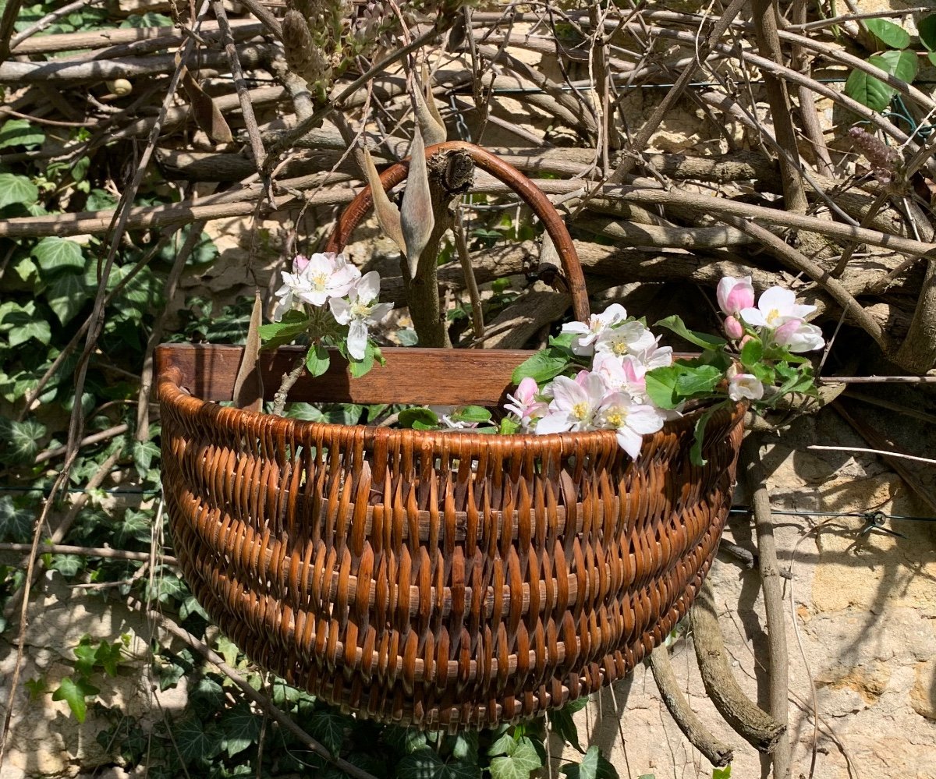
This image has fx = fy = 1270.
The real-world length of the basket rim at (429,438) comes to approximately 31.3 centimetres.
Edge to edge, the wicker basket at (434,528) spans 31.9 centimetres.
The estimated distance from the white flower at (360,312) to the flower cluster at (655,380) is 19.4 centimetres.
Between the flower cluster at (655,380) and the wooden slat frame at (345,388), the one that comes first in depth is the flower cluster.
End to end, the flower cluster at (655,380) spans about 18.7 centimetres.
